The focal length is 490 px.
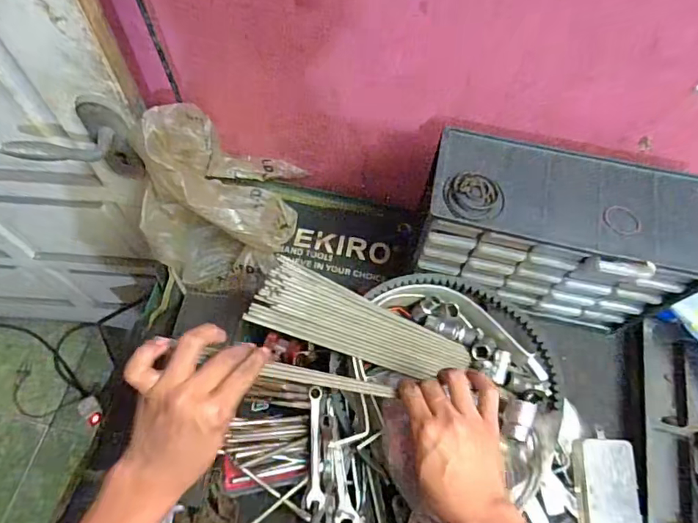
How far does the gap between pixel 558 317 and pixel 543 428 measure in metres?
0.162

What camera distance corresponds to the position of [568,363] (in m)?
0.672

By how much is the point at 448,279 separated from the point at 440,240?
86 millimetres

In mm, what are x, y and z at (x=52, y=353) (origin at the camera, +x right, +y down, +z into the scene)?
(-820, 255, 1327)

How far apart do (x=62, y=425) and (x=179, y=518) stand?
955 mm

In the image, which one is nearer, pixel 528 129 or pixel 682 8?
pixel 682 8

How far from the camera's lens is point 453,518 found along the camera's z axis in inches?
16.86

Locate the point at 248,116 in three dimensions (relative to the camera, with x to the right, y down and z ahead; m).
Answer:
(-0.138, -0.200, 0.656)

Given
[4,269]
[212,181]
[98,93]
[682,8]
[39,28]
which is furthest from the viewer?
[4,269]

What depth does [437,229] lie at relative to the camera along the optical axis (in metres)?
0.537

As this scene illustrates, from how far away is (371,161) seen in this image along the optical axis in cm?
70.8

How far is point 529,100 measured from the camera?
53.4cm

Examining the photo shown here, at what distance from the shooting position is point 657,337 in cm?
65.1

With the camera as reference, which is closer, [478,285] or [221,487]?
[221,487]

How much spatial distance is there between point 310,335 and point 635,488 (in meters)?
0.412

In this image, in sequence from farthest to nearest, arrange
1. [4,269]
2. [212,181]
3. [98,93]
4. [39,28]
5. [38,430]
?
[38,430] > [4,269] > [212,181] > [98,93] > [39,28]

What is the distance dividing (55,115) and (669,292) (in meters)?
0.734

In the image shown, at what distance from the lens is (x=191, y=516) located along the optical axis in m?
0.541

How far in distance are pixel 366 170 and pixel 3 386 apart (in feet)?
3.983

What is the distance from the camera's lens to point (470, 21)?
457 mm

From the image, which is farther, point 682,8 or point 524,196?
point 524,196

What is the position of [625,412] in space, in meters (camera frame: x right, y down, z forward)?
(0.346, 0.189, 0.623)

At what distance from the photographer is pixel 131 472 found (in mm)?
389
